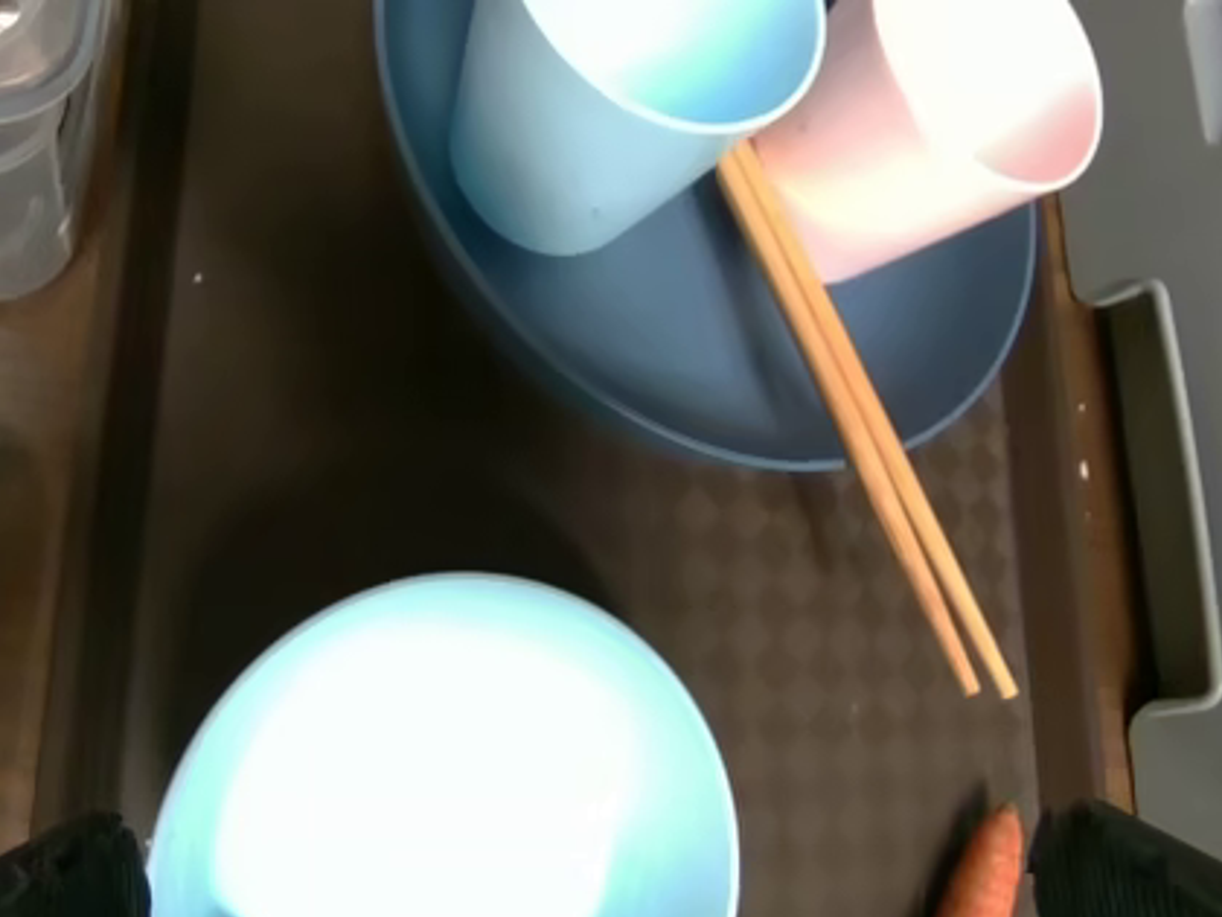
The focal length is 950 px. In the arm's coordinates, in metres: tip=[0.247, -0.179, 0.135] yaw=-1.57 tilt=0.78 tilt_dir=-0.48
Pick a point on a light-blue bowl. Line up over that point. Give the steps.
Light-blue bowl: pixel (443, 854)
Going straight down, the gripper lands at: (327, 789)
Gap right in the image ≈ 0.028 m
Gap up in the image ≈ -0.016 m
Image right, in the arm's axes = (cos(yaw), sin(yaw)) = (cos(-1.57), sin(-1.57)) = (0.001, -1.000)
Image up, in the arm's axes = (-sin(yaw), cos(yaw)) = (1.000, 0.001)
Move = gap right × image right + gap up × image up = 0.028 × (0.001, -1.000) + (-0.016) × (1.000, 0.001) = (-0.016, -0.028) m
Target = tip + move = (0.247, -0.179) + (-0.016, -0.028) = (0.231, -0.207) m
Length of the move = √((-0.016)² + (-0.028)²) = 0.032 m
Lined up before the move (within 0.02 m)? 0.032 ≥ 0.02, so no
